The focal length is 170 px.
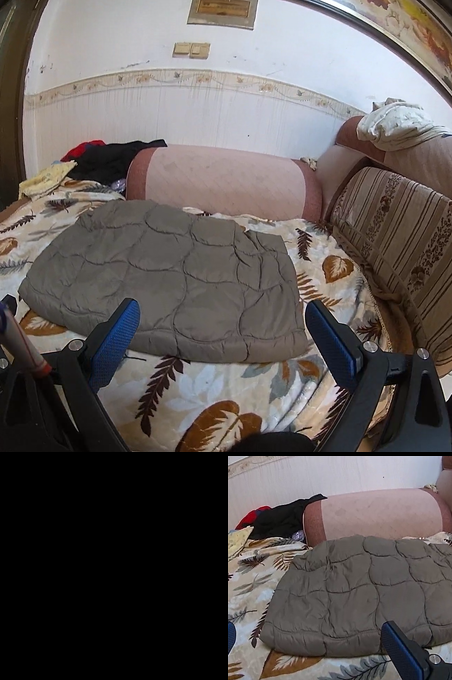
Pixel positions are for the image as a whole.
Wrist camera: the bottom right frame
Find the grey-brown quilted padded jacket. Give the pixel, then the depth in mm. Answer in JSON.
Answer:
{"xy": [371, 591], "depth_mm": 328}

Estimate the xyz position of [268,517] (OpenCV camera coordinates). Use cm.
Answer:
(-40.2, -29.0, 89.2)

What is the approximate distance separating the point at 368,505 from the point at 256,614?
0.676 metres

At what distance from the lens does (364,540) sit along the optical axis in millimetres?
444

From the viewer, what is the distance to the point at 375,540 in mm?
443

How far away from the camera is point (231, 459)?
2.651 feet

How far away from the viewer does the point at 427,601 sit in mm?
301

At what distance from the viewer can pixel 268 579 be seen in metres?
0.593

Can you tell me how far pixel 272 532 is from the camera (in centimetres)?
84.9

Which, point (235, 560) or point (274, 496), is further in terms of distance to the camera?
point (274, 496)

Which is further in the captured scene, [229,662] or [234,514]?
[234,514]

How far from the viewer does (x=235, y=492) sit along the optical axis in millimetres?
932

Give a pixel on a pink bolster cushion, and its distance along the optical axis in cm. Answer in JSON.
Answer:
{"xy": [376, 514], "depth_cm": 77.9}

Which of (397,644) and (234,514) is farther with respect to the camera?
(234,514)

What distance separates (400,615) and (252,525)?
936 mm

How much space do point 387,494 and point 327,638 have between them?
814 millimetres

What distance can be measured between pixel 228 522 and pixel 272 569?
728mm

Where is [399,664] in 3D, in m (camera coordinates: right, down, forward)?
(0.036, 0.054, 0.084)

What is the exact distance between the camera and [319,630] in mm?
288
